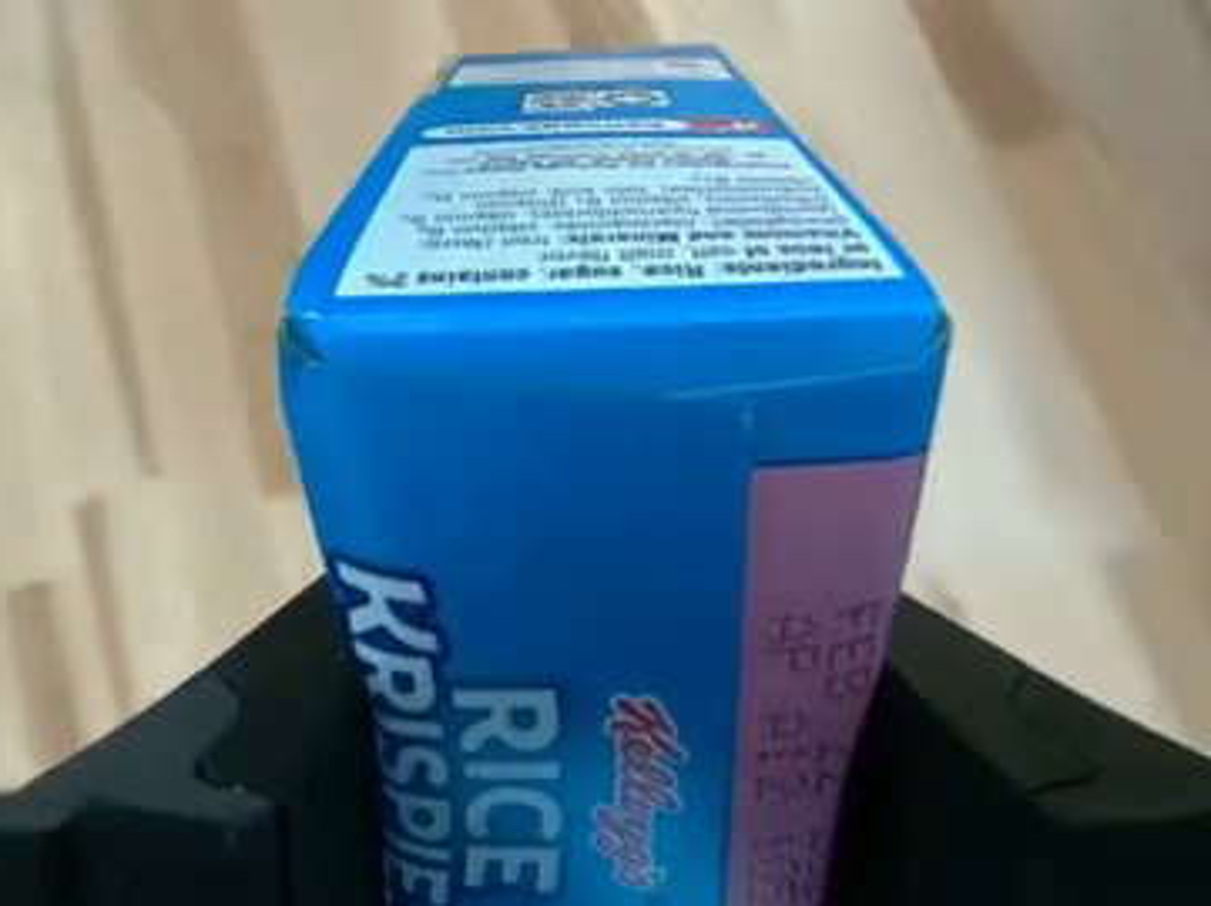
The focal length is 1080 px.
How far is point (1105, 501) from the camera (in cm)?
37.3
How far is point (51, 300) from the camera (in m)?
0.506
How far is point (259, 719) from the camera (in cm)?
6.7
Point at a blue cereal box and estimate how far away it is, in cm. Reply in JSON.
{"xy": [615, 333], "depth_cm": 6.2}
